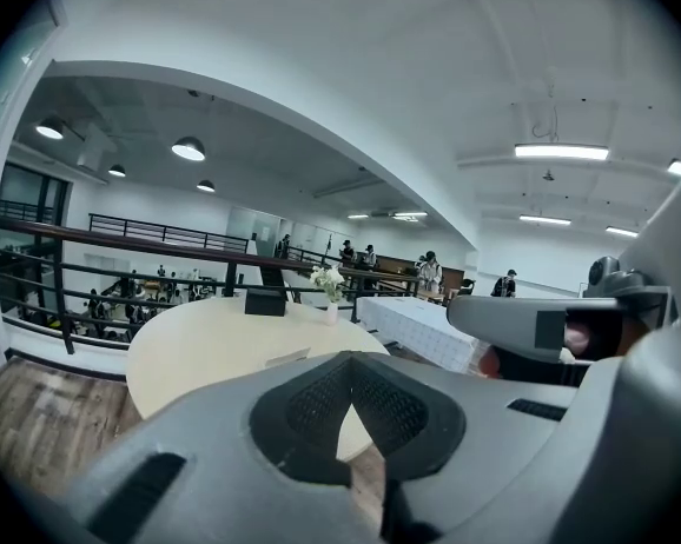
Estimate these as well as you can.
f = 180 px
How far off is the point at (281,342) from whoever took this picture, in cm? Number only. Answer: 64
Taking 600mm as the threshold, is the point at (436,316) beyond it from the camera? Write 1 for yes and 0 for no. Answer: 1
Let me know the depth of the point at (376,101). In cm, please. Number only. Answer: 140
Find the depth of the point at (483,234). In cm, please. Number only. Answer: 435
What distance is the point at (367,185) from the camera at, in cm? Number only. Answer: 441
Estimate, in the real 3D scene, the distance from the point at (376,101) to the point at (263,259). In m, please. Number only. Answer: 1.95
